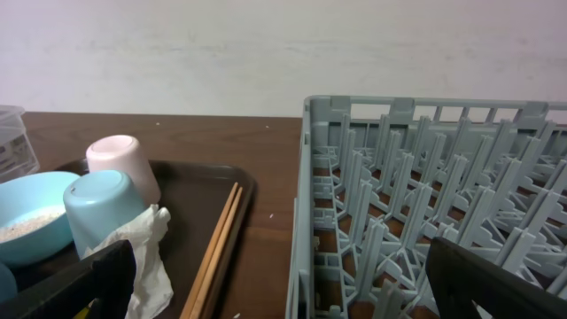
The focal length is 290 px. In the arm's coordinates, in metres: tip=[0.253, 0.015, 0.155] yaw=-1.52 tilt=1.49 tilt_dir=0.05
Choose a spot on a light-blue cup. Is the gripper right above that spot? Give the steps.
Light-blue cup: pixel (103, 200)
Spot straight below the gripper: below the image
Gap right in the image ~ -0.156 m
Gap up in the image ~ 0.128 m
Image right, in the arm's axes = (cos(yaw), sin(yaw)) = (cos(-1.52), sin(-1.52)) = (0.051, -0.999)
Image up, in the arm's axes = (-sin(yaw), cos(yaw)) = (0.999, 0.051)
Move = gap right * image right + gap up * image up = -0.156 * (0.051, -0.999) + 0.128 * (0.999, 0.051) = (0.120, 0.162) m
Goal = tip + move = (0.253, 0.015) + (0.120, 0.162) = (0.373, 0.177) m
Length of the move = sqrt(0.120**2 + 0.162**2) = 0.202 m
Lined up (within 0.02 m)? 0.202 >= 0.02, so no
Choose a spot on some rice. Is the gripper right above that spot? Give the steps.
Rice: pixel (46, 213)
Spot straight below the gripper: below the image
Gap right in the image ~ -0.286 m
Gap up in the image ~ 0.196 m
Image right, in the arm's axes = (cos(yaw), sin(yaw)) = (cos(-1.52), sin(-1.52)) = (0.051, -0.999)
Image up, in the arm's axes = (-sin(yaw), cos(yaw)) = (0.999, 0.051)
Move = gap right * image right + gap up * image up = -0.286 * (0.051, -0.999) + 0.196 * (0.999, 0.051) = (0.181, 0.296) m
Goal = tip + move = (0.253, 0.015) + (0.181, 0.296) = (0.434, 0.311) m
Length of the move = sqrt(0.181**2 + 0.296**2) = 0.347 m
Lined up (within 0.02 m)? 0.347 >= 0.02, so no
